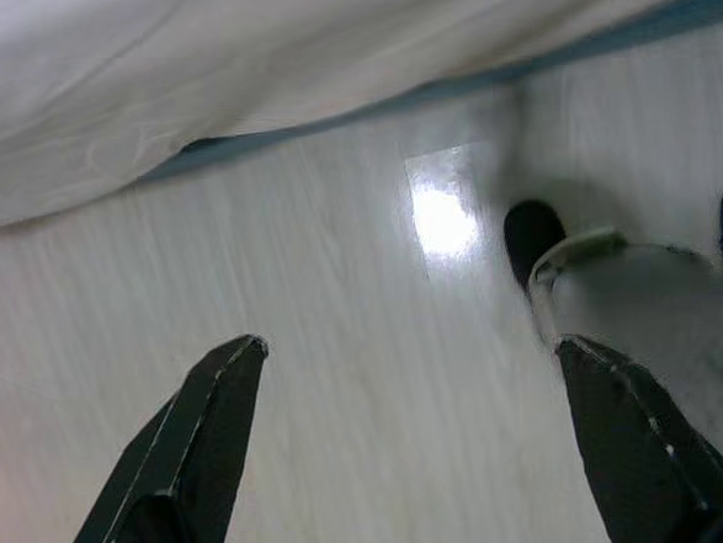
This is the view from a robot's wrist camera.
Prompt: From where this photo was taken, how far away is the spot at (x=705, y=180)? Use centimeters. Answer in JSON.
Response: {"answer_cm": 56.3}

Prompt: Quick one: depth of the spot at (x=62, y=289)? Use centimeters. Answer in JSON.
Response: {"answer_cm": 80.2}

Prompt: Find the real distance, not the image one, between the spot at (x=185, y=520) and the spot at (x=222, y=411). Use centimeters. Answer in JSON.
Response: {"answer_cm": 1.8}

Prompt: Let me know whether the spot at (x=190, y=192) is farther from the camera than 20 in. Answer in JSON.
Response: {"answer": true}

